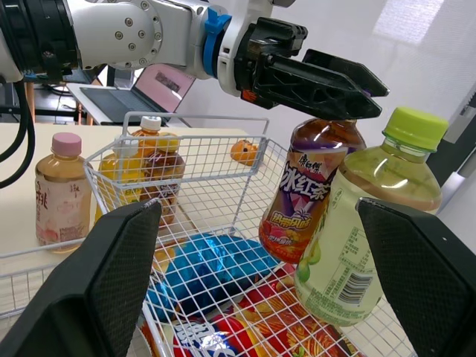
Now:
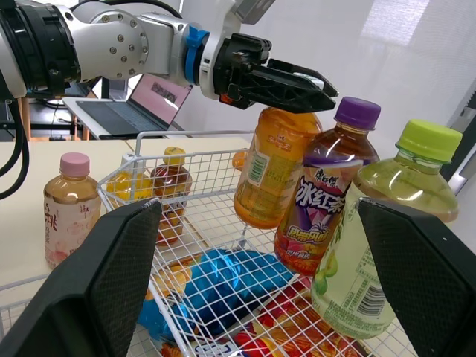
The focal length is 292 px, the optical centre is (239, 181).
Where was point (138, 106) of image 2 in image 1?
[142, 95]
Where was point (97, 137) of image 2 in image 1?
[99, 123]
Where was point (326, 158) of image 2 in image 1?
[312, 144]
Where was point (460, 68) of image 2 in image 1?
[465, 67]
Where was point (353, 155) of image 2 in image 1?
[341, 143]
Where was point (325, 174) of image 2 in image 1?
[309, 159]
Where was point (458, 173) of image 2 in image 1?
[457, 172]
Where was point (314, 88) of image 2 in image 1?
moved
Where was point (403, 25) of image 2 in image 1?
[410, 21]
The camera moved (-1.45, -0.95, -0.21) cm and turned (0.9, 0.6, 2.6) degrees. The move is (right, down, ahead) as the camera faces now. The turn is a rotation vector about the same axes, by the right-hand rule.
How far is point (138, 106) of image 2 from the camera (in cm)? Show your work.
Match in image 1: (142, 95)
Lens distortion: small
Without the rotation = (142, 95) rotated by (-0.9, -0.6, -2.6) degrees = (135, 104)
Disparity in x = 135 − 138 = -3 px, too small to triangulate
Estimated depth ≈ 126.0 cm
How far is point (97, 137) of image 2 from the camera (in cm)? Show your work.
Match in image 1: (99, 123)
Lens distortion: small
Without the rotation = (99, 123) rotated by (-0.9, -0.6, -2.6) degrees = (93, 134)
Disparity in x = 93 − 97 = -4 px, too small to triangulate
Estimated depth ≈ 98.0 cm
